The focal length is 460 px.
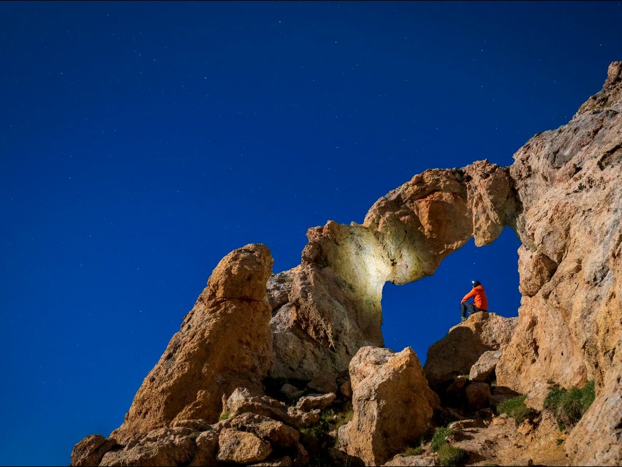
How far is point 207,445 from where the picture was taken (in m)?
11.6

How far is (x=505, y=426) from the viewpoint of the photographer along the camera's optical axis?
40.1 feet

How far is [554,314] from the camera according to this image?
14.3 metres

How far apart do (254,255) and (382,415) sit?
30.0 ft

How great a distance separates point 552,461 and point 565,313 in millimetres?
5393

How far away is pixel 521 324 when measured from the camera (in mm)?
16240

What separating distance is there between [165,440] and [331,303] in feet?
44.1

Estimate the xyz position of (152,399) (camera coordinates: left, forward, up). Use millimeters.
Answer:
(5705, 16496, -5962)

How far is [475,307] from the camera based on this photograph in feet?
81.7

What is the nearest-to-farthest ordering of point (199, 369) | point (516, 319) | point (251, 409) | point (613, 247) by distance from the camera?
point (613, 247) → point (251, 409) → point (199, 369) → point (516, 319)

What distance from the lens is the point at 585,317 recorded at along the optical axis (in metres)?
11.8

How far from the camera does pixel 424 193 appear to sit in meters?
27.7

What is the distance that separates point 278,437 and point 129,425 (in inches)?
292

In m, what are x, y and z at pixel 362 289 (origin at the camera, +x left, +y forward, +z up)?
(-3.02, 27.07, -3.30)

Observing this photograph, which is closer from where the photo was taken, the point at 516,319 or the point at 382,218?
the point at 516,319

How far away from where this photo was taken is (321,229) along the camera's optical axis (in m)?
27.2

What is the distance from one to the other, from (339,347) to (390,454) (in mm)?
10829

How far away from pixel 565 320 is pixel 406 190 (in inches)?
615

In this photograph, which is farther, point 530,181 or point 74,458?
point 530,181

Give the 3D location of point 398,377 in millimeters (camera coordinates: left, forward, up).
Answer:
(-2465, 13045, -4043)

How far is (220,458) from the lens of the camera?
37.0ft

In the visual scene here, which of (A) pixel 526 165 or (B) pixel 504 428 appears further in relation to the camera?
(A) pixel 526 165

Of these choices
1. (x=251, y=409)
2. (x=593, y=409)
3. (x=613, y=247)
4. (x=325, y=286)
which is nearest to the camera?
(x=593, y=409)
